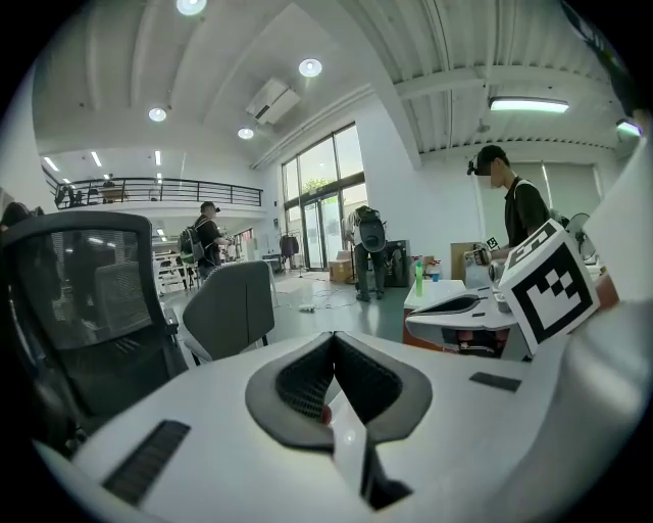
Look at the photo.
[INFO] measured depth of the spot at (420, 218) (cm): 299
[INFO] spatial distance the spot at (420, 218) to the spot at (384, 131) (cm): 233
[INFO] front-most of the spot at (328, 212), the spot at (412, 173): spot at (412, 173)
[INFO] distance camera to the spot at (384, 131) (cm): 302
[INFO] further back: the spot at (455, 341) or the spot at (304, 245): spot at (304, 245)
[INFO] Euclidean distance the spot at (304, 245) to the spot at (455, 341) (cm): 509
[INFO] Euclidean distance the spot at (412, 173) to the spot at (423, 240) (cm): 153
